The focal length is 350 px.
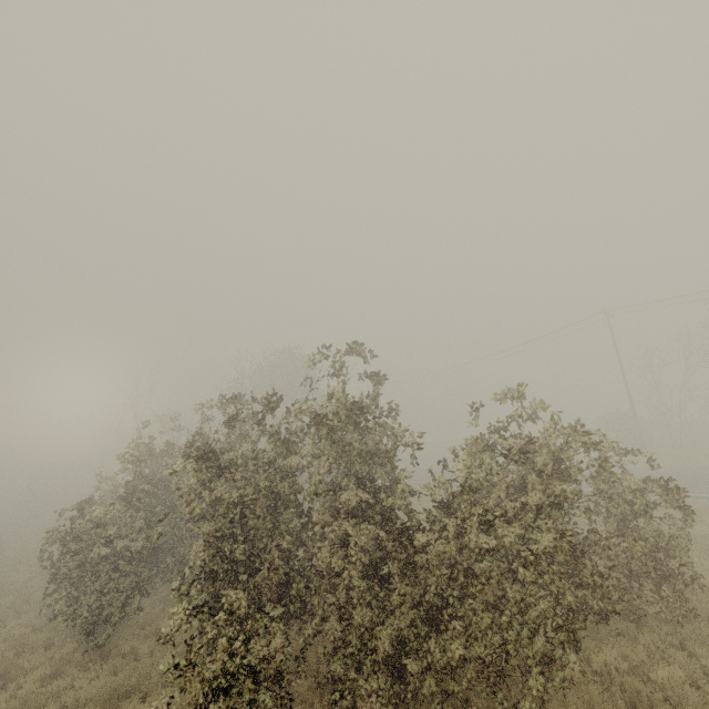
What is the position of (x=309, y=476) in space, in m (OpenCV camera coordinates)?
(-1.09, 2.97, 8.60)

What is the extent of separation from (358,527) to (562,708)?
4.32 m

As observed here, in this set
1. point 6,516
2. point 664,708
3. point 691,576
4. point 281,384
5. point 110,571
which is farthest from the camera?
point 6,516

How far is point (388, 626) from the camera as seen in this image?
6.14 meters

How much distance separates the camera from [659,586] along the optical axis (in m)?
7.94

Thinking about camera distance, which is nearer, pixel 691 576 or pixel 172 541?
pixel 691 576

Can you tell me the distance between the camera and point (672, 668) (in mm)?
6473

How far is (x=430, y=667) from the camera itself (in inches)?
249

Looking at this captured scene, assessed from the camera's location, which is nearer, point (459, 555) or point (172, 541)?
point (459, 555)

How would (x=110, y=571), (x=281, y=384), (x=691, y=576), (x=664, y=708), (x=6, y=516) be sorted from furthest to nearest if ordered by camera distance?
(x=6, y=516)
(x=281, y=384)
(x=110, y=571)
(x=691, y=576)
(x=664, y=708)

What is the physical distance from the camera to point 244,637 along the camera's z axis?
17.7 feet

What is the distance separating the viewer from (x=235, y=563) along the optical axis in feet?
24.5

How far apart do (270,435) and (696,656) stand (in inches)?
397

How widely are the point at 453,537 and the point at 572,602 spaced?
2.20 metres

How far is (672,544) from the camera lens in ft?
26.2

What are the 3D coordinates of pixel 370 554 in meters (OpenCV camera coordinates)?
(0.31, 3.81, 6.76)

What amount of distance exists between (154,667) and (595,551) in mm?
10946

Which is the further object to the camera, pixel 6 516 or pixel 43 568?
pixel 6 516

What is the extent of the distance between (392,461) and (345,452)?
1.24 metres
